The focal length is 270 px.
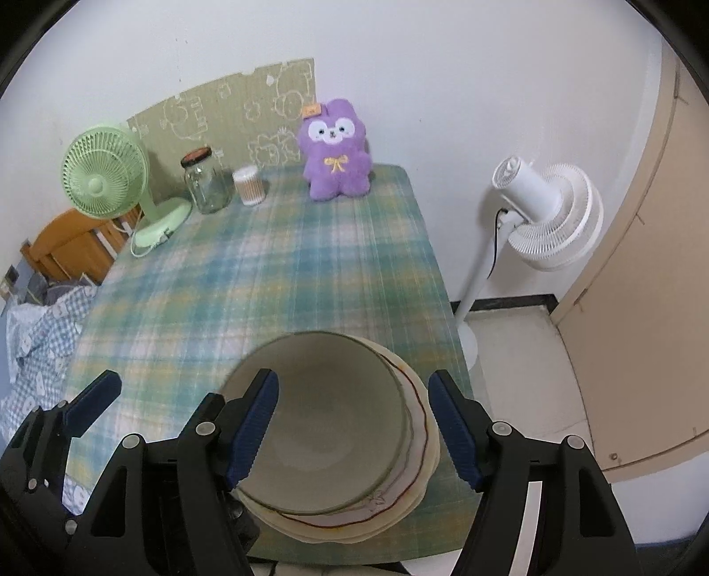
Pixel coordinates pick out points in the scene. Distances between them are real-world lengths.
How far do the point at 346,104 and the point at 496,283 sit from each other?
0.90 metres

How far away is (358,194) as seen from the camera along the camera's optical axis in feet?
1.64

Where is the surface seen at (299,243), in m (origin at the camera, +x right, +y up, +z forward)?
(-0.087, 0.100, 0.440)

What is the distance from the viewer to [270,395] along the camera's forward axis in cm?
10.3

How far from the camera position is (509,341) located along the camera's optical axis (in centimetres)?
107.2

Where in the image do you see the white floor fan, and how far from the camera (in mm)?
[545, 213], 473 mm

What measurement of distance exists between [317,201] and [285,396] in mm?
427

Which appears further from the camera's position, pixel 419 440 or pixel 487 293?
pixel 487 293

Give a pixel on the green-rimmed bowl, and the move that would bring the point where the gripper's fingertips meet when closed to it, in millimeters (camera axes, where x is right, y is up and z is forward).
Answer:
(324, 426), offset (-19, -40, 29)

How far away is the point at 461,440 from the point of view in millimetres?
76

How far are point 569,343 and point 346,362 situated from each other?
1.31 metres

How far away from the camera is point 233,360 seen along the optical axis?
1.052 feet

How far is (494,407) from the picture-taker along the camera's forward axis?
36.04 inches

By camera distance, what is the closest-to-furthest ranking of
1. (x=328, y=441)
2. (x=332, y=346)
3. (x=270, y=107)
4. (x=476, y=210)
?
(x=328, y=441) < (x=332, y=346) < (x=270, y=107) < (x=476, y=210)

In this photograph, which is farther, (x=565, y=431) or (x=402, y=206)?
(x=565, y=431)

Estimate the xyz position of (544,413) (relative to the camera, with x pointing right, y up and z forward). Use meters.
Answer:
(0.801, -0.460, 0.862)

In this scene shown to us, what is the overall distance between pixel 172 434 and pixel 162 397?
0.06m

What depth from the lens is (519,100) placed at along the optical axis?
16.89 inches

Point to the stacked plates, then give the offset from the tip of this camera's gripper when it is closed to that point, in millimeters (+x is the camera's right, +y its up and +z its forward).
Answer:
(419, 443), offset (55, -82, 75)

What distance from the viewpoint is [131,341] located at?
1.124 ft
